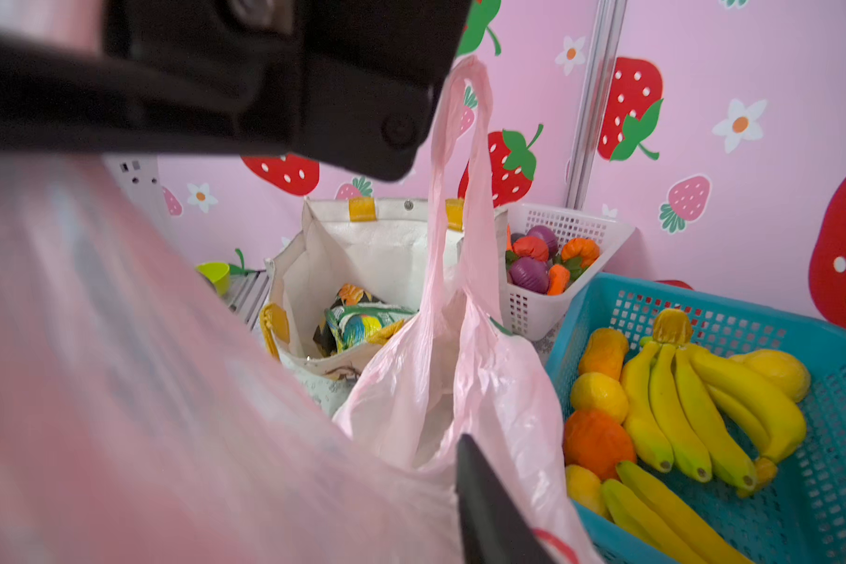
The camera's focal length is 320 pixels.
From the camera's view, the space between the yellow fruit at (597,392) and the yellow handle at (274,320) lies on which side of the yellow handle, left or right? right
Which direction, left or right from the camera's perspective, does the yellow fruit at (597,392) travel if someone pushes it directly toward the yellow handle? left
